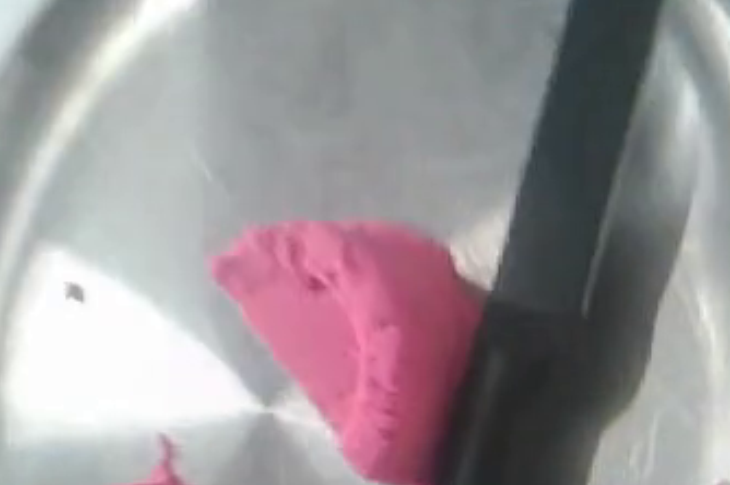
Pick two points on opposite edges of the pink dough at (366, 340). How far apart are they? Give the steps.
Actual size ≈ 4.1 cm
Edges: (303, 387), (456, 275)
Size in pixels = √((456 - 303)² + (387 - 275)²) = 190 px
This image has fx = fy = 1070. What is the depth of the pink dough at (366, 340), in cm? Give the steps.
Depth = focal length × actual size / size in pixels = 1070 × 4.1 / 190 = 23.1 cm
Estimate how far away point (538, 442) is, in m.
0.213
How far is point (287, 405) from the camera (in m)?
0.260
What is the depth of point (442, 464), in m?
0.221
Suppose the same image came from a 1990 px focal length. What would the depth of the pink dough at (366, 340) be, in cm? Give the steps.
Depth = focal length × actual size / size in pixels = 1990 × 4.1 / 190 = 42.9 cm
